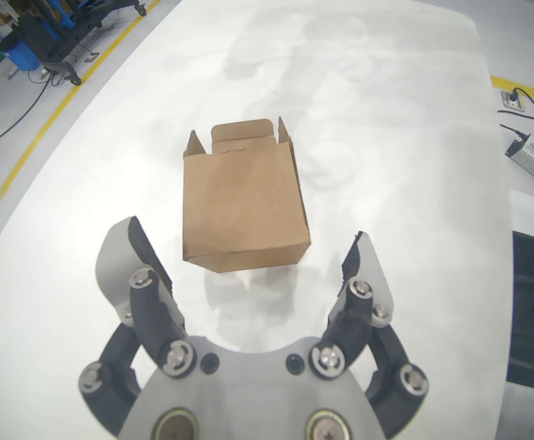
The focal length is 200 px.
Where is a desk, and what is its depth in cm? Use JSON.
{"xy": [396, 146], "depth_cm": 23.1}
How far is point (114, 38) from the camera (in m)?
1.64
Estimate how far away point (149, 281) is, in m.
0.08
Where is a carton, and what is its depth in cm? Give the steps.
Pixel: (244, 208)
Endpoints: (183, 202), (300, 189)
Apparent span = √((300 - 183)² + (202 - 189)²) = 118 px
True span ≈ 8.1 cm
Depth = focal length × true span / apparent span = 200 × 8.1 / 118 = 13.7 cm
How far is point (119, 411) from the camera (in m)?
0.06
